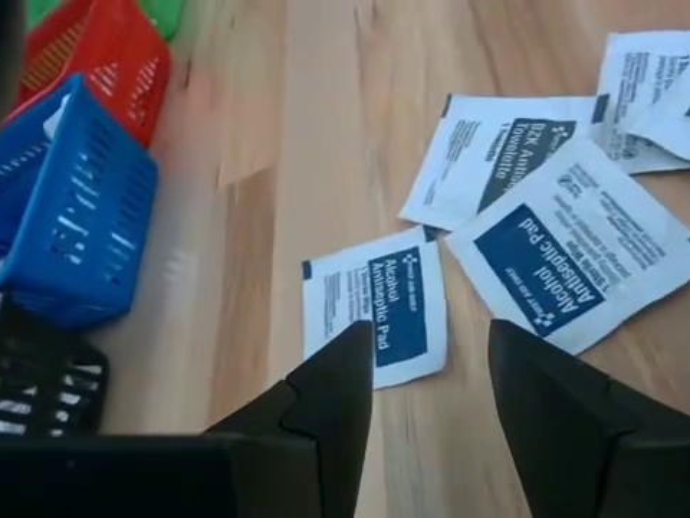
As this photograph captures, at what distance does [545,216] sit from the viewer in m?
0.127

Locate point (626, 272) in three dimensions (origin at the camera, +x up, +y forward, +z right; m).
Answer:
(-0.003, 0.108, 0.069)

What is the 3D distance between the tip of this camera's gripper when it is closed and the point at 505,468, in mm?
36

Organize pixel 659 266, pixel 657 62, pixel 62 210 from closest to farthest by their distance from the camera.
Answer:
pixel 659 266, pixel 657 62, pixel 62 210

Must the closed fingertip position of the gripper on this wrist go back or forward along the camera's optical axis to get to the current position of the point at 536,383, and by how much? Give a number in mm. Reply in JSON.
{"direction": "back", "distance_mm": 31}

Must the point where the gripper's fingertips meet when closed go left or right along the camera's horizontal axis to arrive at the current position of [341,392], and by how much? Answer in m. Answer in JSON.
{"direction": "left", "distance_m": 0.022}

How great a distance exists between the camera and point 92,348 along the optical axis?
208mm

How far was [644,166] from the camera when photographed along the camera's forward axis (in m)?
0.117

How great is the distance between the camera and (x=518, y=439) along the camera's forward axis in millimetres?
86

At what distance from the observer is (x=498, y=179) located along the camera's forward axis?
14.1 cm

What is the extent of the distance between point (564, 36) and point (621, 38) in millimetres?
20

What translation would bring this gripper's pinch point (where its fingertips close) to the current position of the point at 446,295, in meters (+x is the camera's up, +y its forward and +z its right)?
(0.009, 0.028, 0.009)

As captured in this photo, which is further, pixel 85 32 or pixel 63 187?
pixel 85 32

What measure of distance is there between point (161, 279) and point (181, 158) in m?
0.075

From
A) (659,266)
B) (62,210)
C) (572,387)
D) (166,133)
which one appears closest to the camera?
(572,387)

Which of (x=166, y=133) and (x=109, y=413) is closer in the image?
(x=109, y=413)

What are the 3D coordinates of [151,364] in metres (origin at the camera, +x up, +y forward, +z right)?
(-0.045, 0.204, -0.081)

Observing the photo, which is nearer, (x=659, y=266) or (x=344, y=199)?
(x=659, y=266)

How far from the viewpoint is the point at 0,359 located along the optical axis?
17.2 cm

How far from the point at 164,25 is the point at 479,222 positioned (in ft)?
0.983

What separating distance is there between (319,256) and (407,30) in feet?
0.357

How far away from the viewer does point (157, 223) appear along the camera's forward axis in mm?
250

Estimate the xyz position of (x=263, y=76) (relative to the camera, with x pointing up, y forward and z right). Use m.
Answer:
(0.097, 0.253, -0.042)

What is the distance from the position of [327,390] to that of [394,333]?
0.237 ft

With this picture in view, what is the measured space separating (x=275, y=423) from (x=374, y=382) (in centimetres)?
7.9

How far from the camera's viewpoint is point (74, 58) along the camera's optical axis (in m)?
0.248

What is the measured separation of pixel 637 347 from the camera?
0.103 m
